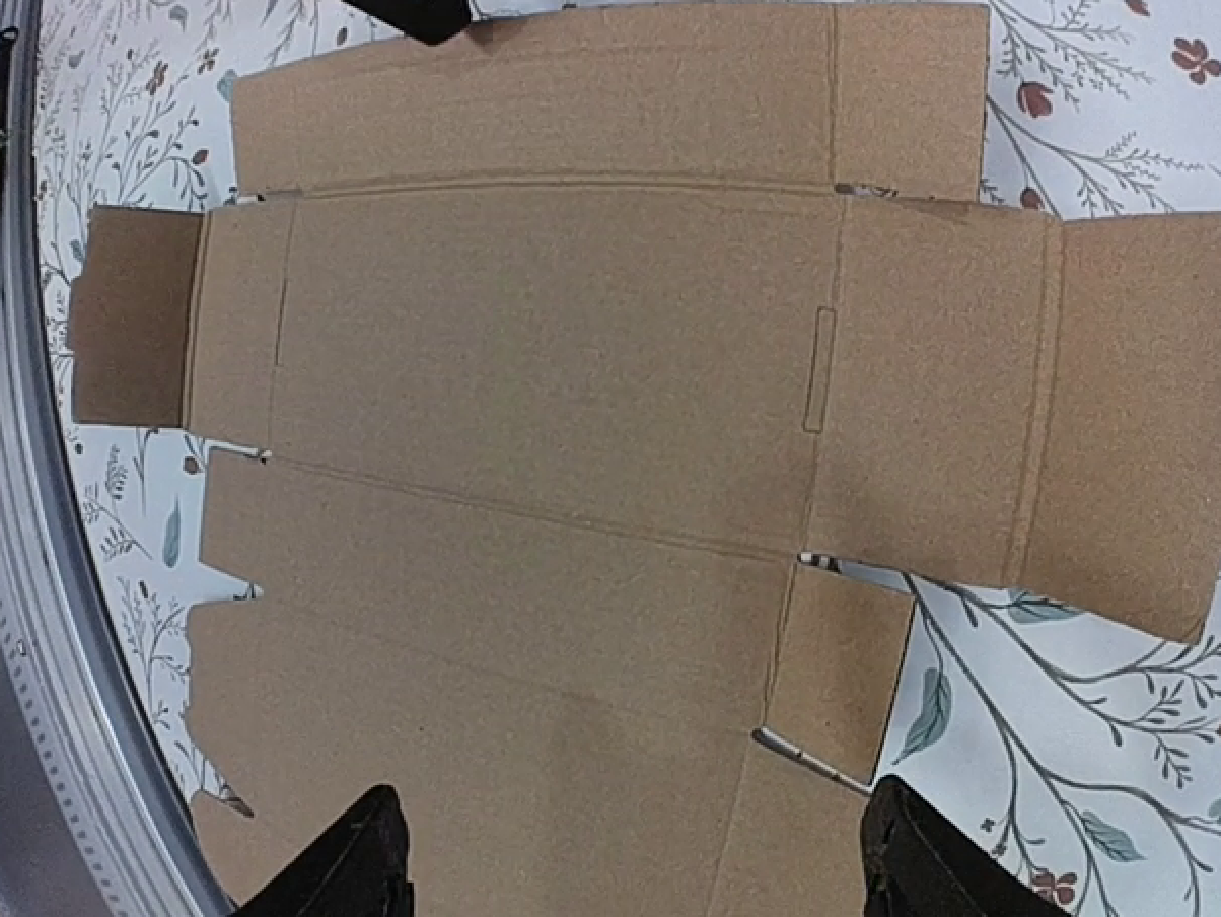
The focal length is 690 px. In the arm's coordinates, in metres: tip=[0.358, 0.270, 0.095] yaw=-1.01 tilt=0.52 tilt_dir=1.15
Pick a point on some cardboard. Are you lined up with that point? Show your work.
Cardboard: pixel (575, 343)
Spot straight below the gripper: (731, 664)
Gap right in the picture: about -0.041 m
Gap up in the picture: about 0.086 m
Picture right, in the arm's axes = (cos(yaw), sin(yaw)) = (cos(-1.01), sin(-1.01)) = (0.532, -0.847)
Picture up, in the arm's axes = (-sin(yaw), cos(yaw)) = (0.847, 0.532)
Move = gap right * picture right + gap up * picture up = -0.041 * (0.532, -0.847) + 0.086 * (0.847, 0.532) = (0.051, 0.080) m
Target = tip + move = (0.358, 0.270) + (0.051, 0.080) = (0.409, 0.350) m
Distance to move = sqrt(0.051^2 + 0.080^2) = 0.095 m
Lined up (within 0.02 m)? 0.095 >= 0.02, so no
